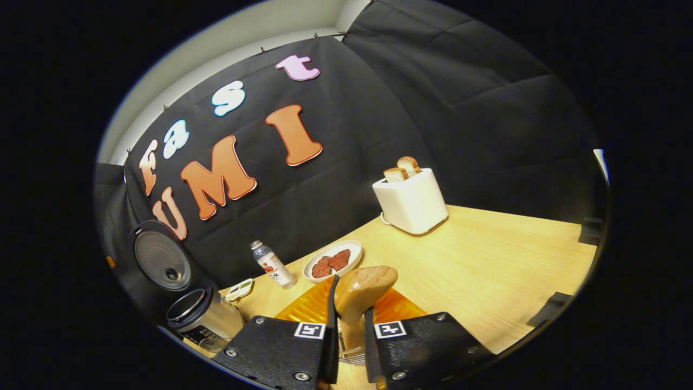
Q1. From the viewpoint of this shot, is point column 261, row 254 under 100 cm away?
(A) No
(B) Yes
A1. (B) Yes

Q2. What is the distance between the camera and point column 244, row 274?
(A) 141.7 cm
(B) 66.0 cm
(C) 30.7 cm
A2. (B) 66.0 cm

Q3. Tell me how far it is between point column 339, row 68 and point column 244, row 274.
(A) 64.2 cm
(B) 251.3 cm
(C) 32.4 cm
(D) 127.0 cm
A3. (D) 127.0 cm

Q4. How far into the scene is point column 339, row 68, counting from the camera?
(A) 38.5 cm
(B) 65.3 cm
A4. (B) 65.3 cm

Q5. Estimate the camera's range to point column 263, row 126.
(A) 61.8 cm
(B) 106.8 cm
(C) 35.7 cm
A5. (A) 61.8 cm

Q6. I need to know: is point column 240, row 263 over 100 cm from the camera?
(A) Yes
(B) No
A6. (B) No

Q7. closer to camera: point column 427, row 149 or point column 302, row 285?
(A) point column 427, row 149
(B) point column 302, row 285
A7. (B) point column 302, row 285

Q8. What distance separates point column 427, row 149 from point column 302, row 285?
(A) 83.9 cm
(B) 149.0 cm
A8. (A) 83.9 cm

